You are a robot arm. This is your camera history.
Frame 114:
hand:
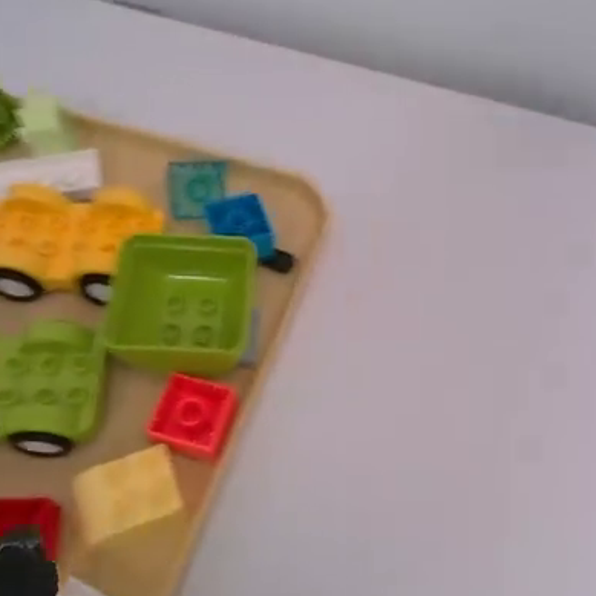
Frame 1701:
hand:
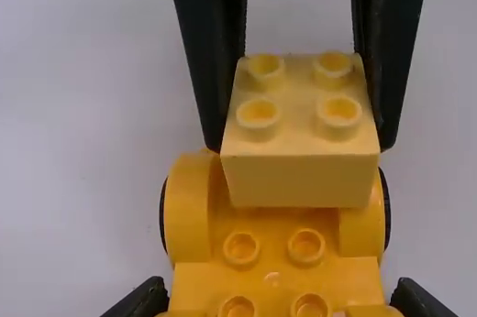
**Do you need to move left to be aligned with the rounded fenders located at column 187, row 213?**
Yes

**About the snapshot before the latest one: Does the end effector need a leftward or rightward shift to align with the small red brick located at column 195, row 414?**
left

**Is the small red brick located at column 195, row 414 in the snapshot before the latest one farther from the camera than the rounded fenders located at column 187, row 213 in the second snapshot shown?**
Yes

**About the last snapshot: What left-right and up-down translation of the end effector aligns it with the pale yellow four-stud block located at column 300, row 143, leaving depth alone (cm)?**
right 0.5 and up 4.4

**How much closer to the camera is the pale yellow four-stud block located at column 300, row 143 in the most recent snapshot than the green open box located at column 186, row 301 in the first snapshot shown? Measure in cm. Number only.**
22.7

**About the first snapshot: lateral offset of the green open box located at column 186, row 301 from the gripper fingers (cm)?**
left 7.6

